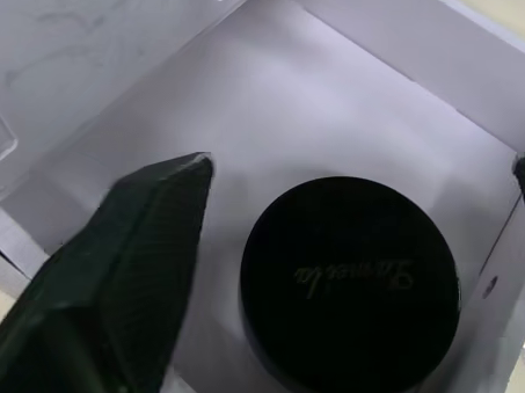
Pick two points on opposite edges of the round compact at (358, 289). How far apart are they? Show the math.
Real size ≈ 4.7 cm
Edge pixels: (240, 289), (458, 289)
Apparent size = 458 - 240 = 218 px
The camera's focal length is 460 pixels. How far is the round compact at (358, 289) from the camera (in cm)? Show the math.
Distance = focal length * real size / apparent size = 460 * 4.7 / 218 = 9.9 cm
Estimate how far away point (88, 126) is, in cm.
10.2
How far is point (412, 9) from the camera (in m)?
0.164
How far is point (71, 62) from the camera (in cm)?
8.9
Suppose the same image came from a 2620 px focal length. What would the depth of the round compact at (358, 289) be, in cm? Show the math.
Distance = focal length * real size / apparent size = 2620 * 4.7 / 218 = 56.5 cm
